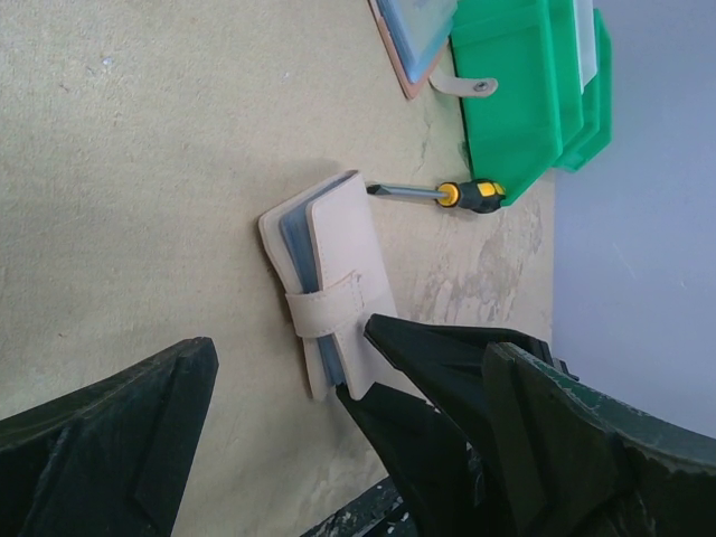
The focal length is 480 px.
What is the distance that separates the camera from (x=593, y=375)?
733 mm

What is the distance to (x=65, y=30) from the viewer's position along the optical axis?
0.156 metres

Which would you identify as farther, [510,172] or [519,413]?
[510,172]

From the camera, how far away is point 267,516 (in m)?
0.235

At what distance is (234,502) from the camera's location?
0.714 feet

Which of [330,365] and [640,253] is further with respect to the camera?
[640,253]

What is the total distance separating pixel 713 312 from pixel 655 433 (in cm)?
72.2

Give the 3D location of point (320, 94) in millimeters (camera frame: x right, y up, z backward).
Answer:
(-20, 94, -262)

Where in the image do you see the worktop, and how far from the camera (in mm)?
[93,168], 164 mm

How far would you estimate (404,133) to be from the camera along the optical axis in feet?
1.109

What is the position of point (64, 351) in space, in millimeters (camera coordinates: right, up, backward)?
(-95, -27, -158)

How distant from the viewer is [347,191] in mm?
242

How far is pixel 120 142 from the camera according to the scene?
0.172 m

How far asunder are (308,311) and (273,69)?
0.385 ft

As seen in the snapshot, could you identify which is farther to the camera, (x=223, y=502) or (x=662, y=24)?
(x=662, y=24)

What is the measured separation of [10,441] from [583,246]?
0.786 meters

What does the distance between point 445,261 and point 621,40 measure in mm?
571

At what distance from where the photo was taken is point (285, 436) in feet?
0.803

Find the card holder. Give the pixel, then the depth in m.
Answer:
(330, 252), 0.225 m

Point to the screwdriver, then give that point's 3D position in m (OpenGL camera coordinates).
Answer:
[451, 194], at (0.072, 0.057, -0.370)
